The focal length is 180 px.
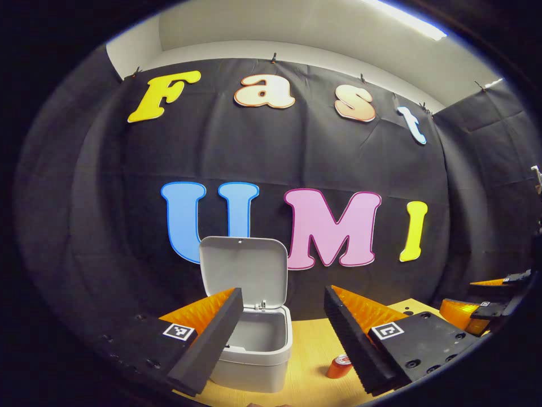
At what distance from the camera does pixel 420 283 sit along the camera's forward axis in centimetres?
57.2

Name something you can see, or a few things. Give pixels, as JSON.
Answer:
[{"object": "grey desktop bin", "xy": [254, 367]}, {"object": "red pop can", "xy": [338, 367]}, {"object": "wooden table", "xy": [311, 345]}]

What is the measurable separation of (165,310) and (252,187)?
72.8 centimetres

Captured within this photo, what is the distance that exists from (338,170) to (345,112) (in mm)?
290

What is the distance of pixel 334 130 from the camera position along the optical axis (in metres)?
0.58

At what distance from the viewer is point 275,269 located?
0.34 m

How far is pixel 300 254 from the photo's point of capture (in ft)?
1.88

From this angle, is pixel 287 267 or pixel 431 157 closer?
pixel 287 267

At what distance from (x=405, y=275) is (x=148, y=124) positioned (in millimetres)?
1318

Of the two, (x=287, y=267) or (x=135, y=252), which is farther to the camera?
(x=135, y=252)

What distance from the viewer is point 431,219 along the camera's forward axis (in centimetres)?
57.1

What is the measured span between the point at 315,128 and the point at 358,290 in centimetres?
72.5

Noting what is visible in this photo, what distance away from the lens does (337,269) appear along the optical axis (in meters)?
0.58

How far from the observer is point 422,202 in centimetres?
57.4

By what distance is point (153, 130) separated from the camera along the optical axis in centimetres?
54.2

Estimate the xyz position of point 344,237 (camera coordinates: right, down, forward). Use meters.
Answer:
(0.249, 0.132, 0.570)

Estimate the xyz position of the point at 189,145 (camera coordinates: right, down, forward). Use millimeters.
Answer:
(-284, -229, 554)
